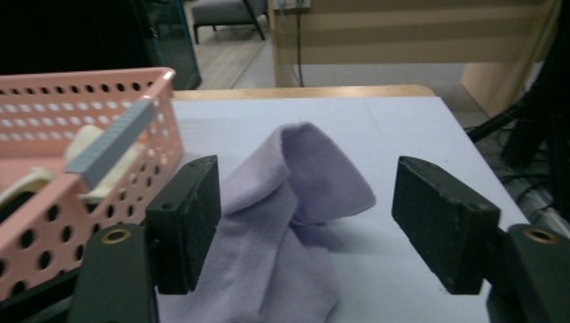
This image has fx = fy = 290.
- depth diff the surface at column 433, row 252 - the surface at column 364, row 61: -1308 mm.
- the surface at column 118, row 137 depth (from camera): 166 mm.
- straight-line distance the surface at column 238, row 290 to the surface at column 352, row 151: 178 mm.
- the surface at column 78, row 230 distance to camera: 152 mm.
